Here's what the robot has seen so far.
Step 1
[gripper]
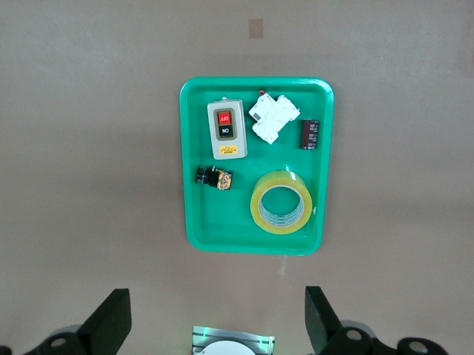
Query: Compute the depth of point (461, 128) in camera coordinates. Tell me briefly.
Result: Depth: 511 millimeters.
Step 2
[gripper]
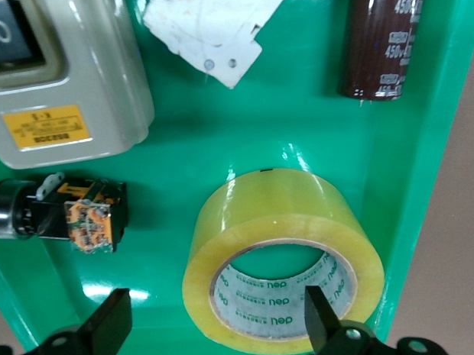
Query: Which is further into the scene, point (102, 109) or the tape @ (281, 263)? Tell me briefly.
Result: That would be the tape @ (281, 263).
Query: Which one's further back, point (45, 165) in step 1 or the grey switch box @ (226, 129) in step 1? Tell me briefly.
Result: Point (45, 165) in step 1 is the more distant one.
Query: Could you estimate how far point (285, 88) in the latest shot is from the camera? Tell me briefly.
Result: That's 157 millimeters.
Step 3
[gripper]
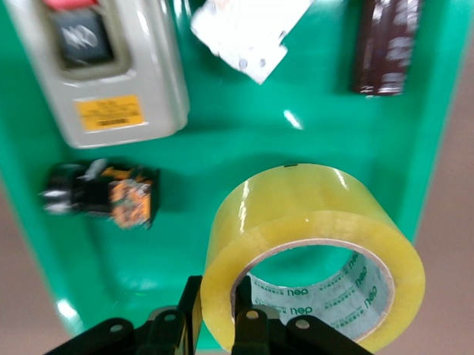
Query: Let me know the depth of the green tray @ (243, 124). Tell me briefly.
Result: Its depth is about 193 millimeters.
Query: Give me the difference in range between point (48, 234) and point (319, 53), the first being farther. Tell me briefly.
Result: It's 26 millimeters deeper.
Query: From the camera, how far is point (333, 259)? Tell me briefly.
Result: 240 millimeters or so.
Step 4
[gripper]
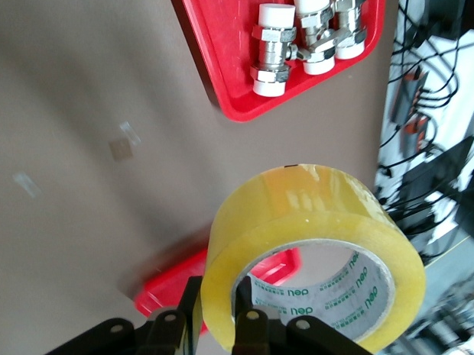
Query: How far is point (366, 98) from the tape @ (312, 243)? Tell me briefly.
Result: Around 490 millimeters, point to point.
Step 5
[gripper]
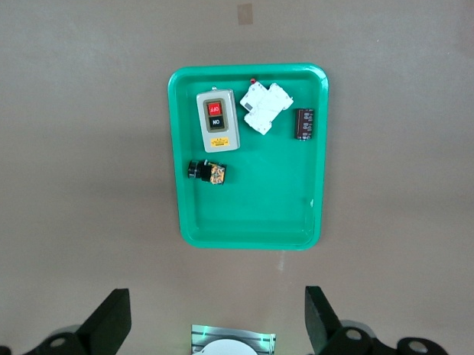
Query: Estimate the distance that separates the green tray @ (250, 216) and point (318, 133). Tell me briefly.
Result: About 204 millimeters apart.
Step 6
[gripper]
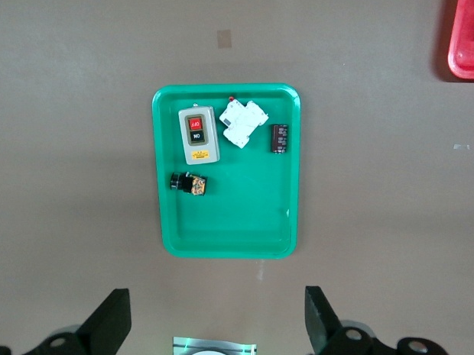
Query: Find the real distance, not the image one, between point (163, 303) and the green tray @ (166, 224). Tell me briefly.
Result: I get 208 millimeters.
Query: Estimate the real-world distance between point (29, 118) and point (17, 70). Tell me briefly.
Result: Best guess: 90 millimeters.
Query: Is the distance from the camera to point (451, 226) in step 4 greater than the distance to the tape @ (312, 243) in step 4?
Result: Yep.
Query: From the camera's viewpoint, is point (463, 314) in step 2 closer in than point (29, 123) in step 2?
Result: Nope.
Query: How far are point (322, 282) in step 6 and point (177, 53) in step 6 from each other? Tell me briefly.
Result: About 539 millimeters apart.
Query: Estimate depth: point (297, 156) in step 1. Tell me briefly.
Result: Roughly 551 millimeters.
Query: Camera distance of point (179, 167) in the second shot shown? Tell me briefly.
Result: Looks like 178 millimeters.
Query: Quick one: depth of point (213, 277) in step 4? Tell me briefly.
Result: Maybe 138 millimeters.
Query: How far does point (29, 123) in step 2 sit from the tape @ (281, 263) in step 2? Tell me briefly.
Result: Close to 174 millimeters.
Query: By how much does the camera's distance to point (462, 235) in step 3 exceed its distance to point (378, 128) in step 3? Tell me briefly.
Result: Roughly 40 millimeters.
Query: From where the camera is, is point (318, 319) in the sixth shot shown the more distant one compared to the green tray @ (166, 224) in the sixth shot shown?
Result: Nope.
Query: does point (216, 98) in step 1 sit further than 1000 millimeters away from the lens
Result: Nope.
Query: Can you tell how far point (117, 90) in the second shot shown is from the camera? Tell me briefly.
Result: 115 millimeters from the camera.
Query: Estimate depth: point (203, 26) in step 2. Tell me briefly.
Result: 112 millimeters.
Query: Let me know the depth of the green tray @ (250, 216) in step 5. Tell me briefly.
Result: 577 millimeters from the camera.
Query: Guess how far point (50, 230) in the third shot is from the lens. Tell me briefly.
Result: Maybe 200 millimeters.
